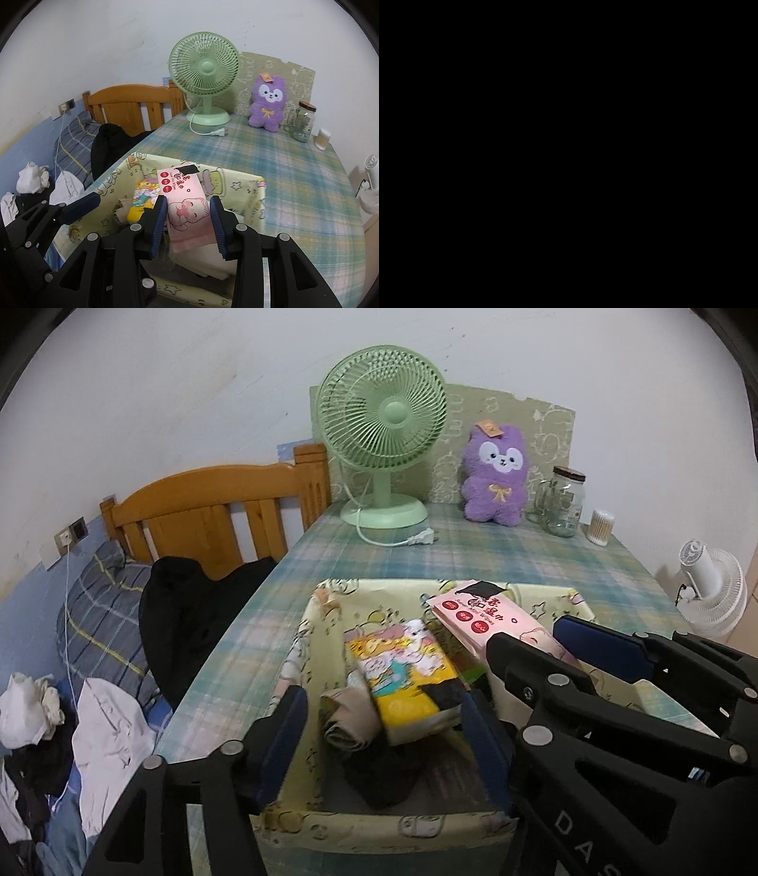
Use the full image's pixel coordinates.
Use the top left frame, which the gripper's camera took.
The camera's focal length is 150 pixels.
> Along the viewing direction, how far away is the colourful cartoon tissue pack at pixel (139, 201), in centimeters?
16.9 cm
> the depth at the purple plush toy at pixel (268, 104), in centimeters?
42.6 cm
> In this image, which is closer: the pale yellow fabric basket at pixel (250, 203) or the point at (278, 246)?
the point at (278, 246)
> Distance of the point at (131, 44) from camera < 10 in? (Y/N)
N
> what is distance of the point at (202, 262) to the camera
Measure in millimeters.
110 mm
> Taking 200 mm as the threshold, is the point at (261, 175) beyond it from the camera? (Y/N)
Y
